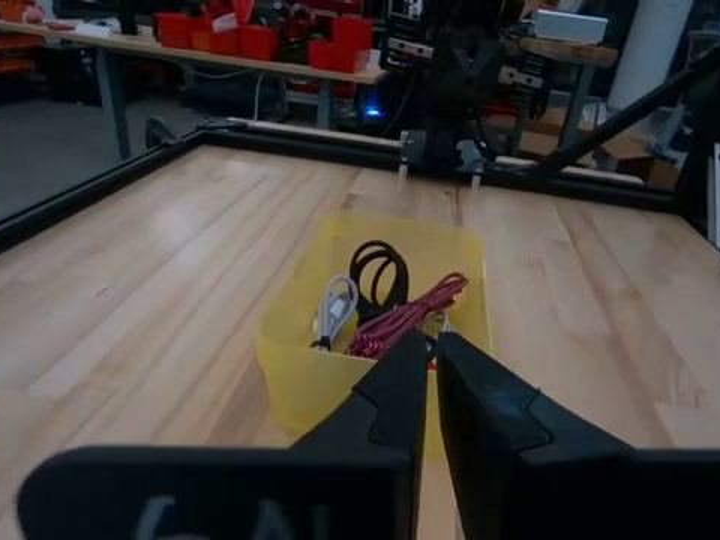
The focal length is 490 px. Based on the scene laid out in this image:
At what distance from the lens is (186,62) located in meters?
2.34

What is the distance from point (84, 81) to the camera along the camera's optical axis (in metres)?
3.87

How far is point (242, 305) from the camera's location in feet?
1.27

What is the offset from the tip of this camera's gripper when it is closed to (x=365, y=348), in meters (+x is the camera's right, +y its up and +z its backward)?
(-0.014, -0.024, -0.166)

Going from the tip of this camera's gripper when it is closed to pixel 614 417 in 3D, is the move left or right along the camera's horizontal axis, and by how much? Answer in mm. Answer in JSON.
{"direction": "right", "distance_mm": 154}

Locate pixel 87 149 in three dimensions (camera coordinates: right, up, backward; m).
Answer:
(-1.762, 0.784, -3.272)

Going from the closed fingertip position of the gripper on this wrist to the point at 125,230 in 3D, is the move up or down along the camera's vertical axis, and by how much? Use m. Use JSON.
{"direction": "up", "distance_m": 0.058}

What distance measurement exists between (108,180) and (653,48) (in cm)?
484.9

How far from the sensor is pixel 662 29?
396.8 centimetres

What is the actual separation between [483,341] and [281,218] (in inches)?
12.23

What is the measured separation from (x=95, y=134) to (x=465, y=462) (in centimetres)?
409.2

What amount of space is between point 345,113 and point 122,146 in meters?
1.35

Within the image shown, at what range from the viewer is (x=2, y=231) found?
1.427ft

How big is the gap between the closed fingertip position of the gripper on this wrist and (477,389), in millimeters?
33

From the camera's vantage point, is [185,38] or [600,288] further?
[185,38]

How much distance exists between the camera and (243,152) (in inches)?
29.26

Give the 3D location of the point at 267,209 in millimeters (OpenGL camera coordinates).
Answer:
(-103, 69, -561)

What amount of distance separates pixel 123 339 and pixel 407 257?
220 millimetres

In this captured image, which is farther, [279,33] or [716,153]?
[279,33]

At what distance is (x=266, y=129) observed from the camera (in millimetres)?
811

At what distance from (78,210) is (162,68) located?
380.8cm

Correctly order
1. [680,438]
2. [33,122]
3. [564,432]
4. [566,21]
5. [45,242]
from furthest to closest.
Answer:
[33,122] > [566,21] > [45,242] > [680,438] > [564,432]

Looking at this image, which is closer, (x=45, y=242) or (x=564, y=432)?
(x=564, y=432)

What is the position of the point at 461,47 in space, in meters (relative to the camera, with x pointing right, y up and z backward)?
(0.104, 0.228, -0.492)

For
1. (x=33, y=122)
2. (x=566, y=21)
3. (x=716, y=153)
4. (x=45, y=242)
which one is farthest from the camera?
(x=33, y=122)

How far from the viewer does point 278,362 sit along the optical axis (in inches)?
10.13

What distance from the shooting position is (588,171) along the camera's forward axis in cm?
78.9
